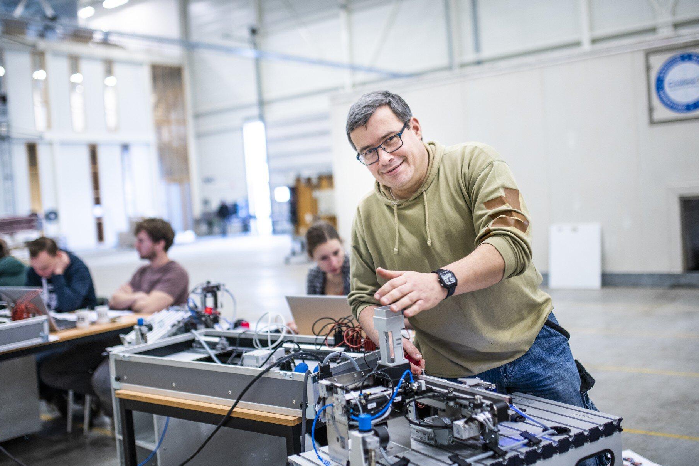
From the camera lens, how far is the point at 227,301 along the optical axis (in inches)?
269

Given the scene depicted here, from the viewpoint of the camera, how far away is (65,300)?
3618 millimetres

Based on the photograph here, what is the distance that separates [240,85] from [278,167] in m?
2.69

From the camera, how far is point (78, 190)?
15.5 metres

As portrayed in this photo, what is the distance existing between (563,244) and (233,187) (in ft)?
38.7

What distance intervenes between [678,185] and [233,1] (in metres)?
12.2

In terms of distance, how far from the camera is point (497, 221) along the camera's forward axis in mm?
1378

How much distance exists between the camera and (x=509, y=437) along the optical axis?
1.25 metres

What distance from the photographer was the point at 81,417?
12.4ft

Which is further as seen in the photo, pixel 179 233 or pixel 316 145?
pixel 179 233

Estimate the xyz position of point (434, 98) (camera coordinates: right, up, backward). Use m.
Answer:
(1.06, 1.67, -7.43)

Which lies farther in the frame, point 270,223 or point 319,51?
point 270,223

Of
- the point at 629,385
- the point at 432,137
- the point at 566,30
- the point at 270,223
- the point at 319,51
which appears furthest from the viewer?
the point at 270,223

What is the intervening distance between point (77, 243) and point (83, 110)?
347 centimetres

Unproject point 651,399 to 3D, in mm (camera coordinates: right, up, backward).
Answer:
(1645, -905, -3261)

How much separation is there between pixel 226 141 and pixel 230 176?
978 millimetres

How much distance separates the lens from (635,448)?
2.71 m

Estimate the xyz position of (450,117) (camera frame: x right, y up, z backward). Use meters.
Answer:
(1.24, 1.42, -7.34)

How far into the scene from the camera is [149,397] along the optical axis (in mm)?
2030

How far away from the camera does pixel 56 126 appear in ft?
49.2

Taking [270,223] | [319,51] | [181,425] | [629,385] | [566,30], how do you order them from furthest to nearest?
[270,223]
[319,51]
[566,30]
[629,385]
[181,425]

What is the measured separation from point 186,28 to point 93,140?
13.3 ft

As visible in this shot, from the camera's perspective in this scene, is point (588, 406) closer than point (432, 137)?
Yes
